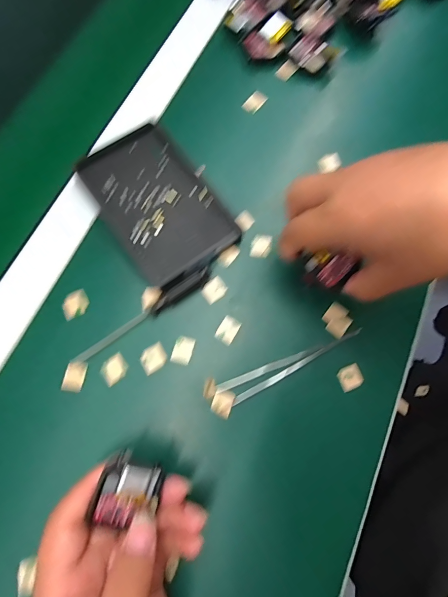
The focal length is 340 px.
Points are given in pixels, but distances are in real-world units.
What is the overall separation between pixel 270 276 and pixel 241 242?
0.130ft

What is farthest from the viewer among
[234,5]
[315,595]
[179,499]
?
[234,5]

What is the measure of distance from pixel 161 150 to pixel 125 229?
0.081 m

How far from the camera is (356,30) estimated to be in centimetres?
37.3

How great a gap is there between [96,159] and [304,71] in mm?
239

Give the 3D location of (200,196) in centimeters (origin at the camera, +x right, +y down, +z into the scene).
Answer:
(-2.1, -9.0, 30.1)

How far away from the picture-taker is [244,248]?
0.990ft

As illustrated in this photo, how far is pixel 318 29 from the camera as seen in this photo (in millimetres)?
369

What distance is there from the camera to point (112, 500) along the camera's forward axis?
0.659ft

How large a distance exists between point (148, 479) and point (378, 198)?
0.692ft

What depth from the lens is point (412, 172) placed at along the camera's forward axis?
18.7cm

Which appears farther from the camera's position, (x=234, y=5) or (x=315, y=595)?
(x=234, y=5)

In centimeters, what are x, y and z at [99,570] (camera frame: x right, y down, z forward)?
(-7.1, 15.4, 19.2)

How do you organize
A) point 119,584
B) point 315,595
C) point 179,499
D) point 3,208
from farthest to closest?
point 3,208, point 315,595, point 179,499, point 119,584

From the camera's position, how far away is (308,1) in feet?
1.232

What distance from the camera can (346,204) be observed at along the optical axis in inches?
7.77

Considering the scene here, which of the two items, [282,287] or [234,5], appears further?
[234,5]

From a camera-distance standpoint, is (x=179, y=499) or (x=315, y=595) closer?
(x=179, y=499)

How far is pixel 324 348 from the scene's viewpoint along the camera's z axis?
288 mm

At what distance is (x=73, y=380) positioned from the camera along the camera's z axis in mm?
266

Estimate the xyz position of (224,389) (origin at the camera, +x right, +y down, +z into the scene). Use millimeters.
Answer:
(1, 72, 268)

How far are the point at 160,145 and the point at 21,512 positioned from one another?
1.089 feet

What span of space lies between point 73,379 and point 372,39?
1.572 feet
